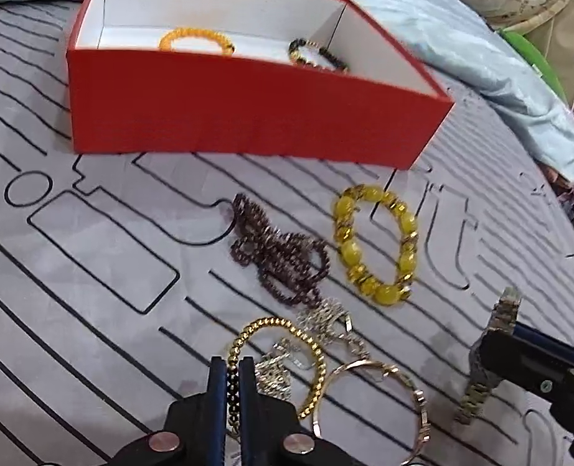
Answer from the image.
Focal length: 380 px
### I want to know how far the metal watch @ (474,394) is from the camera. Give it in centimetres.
16.4 cm

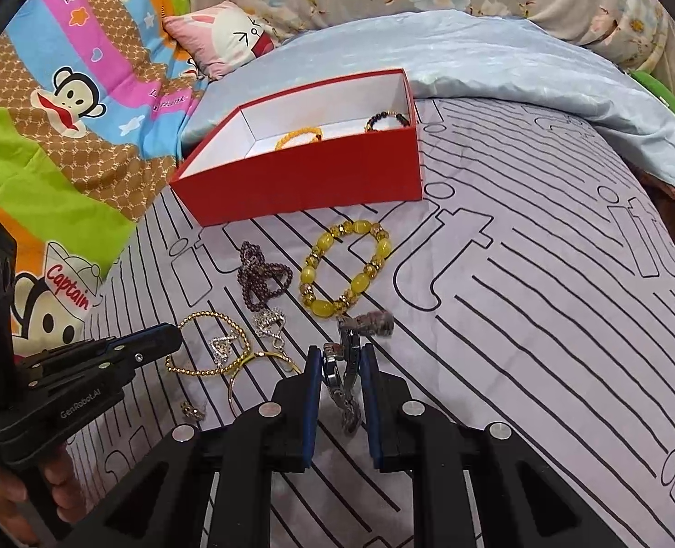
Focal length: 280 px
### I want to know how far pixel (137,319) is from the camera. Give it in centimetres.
23.6 cm

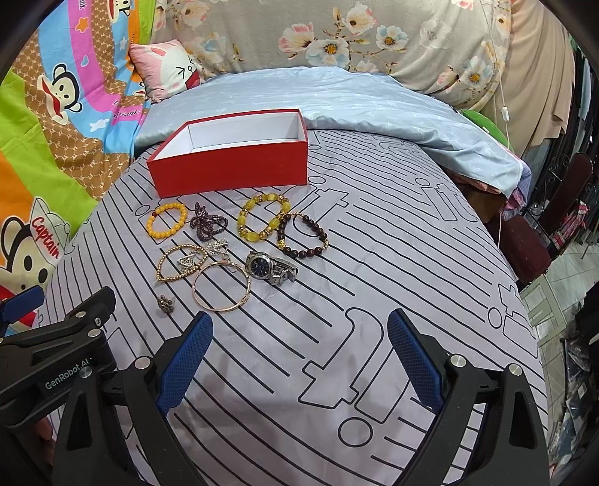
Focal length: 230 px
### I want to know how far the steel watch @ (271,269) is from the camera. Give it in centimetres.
21.1 cm

